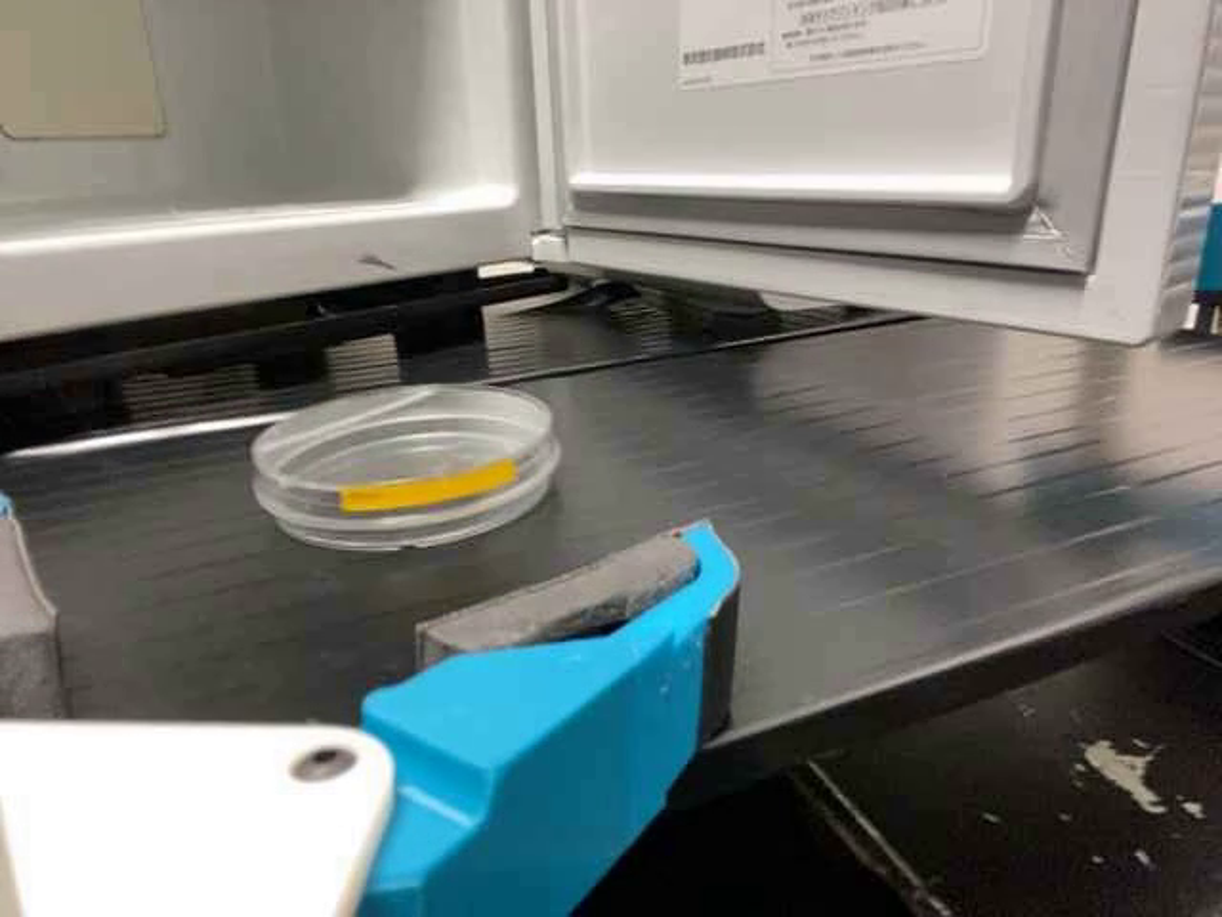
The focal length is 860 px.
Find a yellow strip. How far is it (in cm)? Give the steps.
Pixel: (396, 495)
Endpoints: (340, 504), (517, 473)
Size in pixels = √((517 - 340)² + (504 - 473)²) = 180 px
Physical size ≈ 4.8 cm
Depth = focal length × physical size / size in pixels = 860 × 4.8 / 180 = 22.9 cm
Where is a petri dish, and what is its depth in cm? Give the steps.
Pixel: (434, 495)
Endpoints: (252, 482), (560, 452)
Size in pixels = √((560 - 252)² + (482 - 452)²) = 309 px
Physical size ≈ 9.0 cm
Depth = focal length × physical size / size in pixels = 860 × 9.0 / 309 = 25.0 cm
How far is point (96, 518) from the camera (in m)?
0.267
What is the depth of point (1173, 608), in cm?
19.9
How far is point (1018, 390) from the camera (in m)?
0.343
